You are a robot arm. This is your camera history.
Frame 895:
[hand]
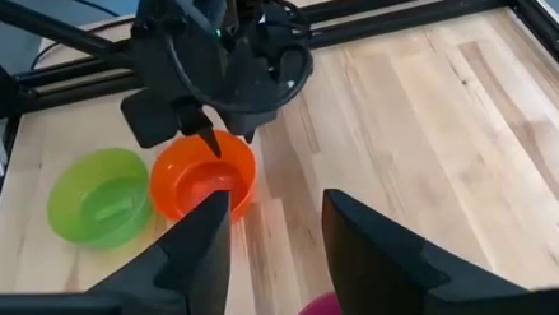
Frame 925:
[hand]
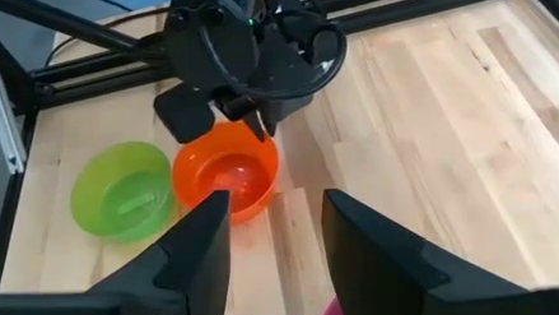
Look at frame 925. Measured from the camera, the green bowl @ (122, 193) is 19.2 inches away.
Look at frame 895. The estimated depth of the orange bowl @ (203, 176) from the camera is 19.2 inches.
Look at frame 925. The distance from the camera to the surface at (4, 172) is 21.1 inches.
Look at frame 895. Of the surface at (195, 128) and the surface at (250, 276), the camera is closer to the surface at (195, 128).
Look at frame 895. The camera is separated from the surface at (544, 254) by 15.9 inches.
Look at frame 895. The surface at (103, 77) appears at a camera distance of 23.2 inches.
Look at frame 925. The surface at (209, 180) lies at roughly 19.0 inches from the camera.
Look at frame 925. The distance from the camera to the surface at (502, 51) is 20.8 inches.
